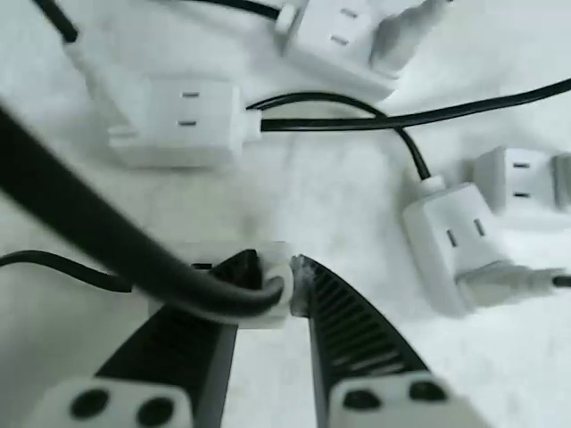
The white plug located at column 282, row 275 or the point at column 145, row 166, farther from camera?
=> I'd go with the point at column 145, row 166.
depth from camera for the point at column 537, row 66
(Unit: centimetres)
=> It's 18.6 cm away.
Work out which of the point at column 9, row 27 and the point at column 196, row 108 is closer to the camera.
=> The point at column 196, row 108 is closest.
From where this photo was taken, how far away is the point at column 485, row 247? (Unit: centimetres)
=> I'd say 15.1 cm.
What is the direct line distance between the white plug located at column 282, row 275 and the point at column 145, row 166? (Unit: centimetres)
=> Roughly 7.4 cm in a straight line.
